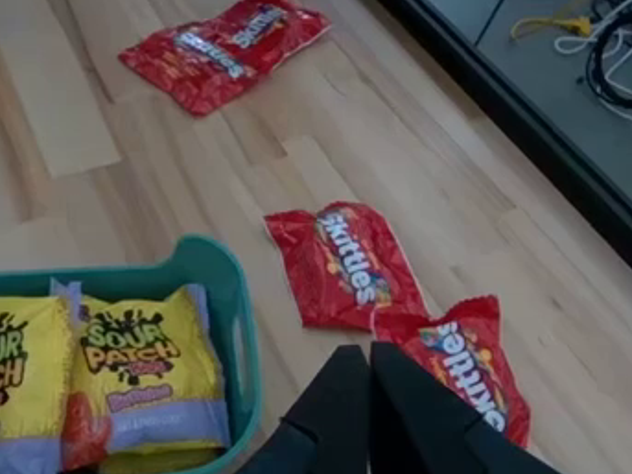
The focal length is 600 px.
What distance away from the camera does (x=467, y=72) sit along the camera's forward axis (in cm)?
44.5

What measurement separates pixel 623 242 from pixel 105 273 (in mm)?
300

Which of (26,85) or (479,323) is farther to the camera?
(26,85)

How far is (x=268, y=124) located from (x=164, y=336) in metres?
0.188

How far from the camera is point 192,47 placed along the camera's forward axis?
419 mm

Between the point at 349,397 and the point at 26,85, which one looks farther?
the point at 26,85

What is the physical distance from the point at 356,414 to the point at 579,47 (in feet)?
7.677

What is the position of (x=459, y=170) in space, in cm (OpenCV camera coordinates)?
(9.3, -4.3, 39.6)

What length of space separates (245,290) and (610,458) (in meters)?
0.195

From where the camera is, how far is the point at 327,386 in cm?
8.5

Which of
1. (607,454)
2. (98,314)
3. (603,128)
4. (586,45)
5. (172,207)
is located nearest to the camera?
(98,314)

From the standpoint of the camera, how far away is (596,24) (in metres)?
2.215

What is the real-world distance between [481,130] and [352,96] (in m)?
0.093

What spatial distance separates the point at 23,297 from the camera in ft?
0.788

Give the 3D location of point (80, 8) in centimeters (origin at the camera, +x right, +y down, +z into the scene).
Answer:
(-17.3, -16.7, 43.7)

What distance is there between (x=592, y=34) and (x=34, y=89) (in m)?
2.198

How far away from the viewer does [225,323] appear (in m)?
0.261

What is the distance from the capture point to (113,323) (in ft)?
0.804

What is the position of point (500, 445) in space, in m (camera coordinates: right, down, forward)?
(0.021, 0.024, 0.067)

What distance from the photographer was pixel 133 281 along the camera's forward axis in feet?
0.872

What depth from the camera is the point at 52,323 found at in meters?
0.227

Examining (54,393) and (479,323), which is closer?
(54,393)

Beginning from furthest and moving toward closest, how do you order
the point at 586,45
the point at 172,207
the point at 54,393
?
the point at 586,45
the point at 172,207
the point at 54,393
